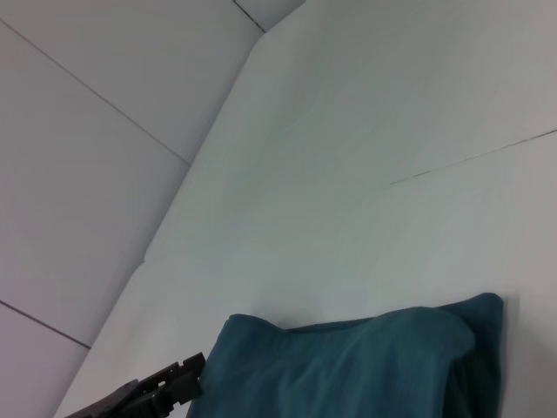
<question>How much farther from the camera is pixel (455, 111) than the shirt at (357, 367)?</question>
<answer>11.2 centimeters, approximately.</answer>
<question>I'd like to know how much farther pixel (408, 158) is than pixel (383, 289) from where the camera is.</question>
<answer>Just about 8.0 centimeters.</answer>
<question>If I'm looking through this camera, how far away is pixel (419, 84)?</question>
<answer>Approximately 56.1 centimeters.</answer>
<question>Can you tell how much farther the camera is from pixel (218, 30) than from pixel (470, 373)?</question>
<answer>86.2 centimeters more distance.</answer>
